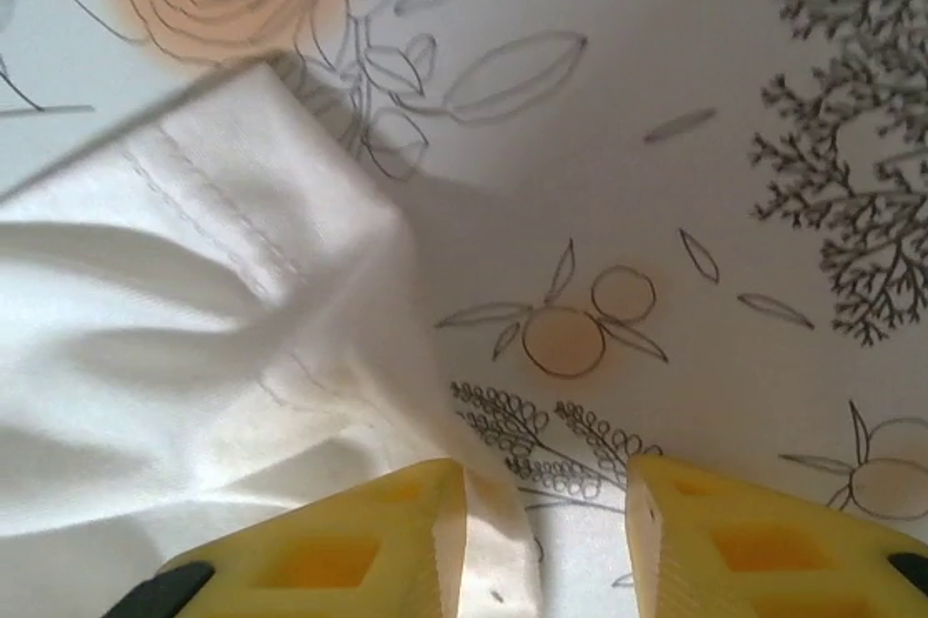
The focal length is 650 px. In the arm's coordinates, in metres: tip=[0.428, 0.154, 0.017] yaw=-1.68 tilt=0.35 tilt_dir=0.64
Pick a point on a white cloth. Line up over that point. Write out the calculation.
White cloth: pixel (217, 355)
Where the gripper would land: (550, 476)
Error right in the picture ~ -0.055 m
Error up in the picture ~ 0.015 m
Picture right, in the arm's axes = (cos(yaw), sin(yaw)) = (cos(-1.68), sin(-1.68)) = (-0.109, -0.994)
Picture up, in the arm's axes = (-sin(yaw), cos(yaw)) = (0.994, -0.109)
Move = error right * picture right + error up * picture up = -0.055 * (-0.109, -0.994) + 0.015 * (0.994, -0.109) = (0.021, 0.053) m
Target = tip + move = (0.428, 0.154) + (0.021, 0.053) = (0.449, 0.207) m
Length of the move = sqrt(0.021**2 + 0.053**2) = 0.057 m
Lined up before moving (within 0.02 m)? 0.057 >= 0.02, so no
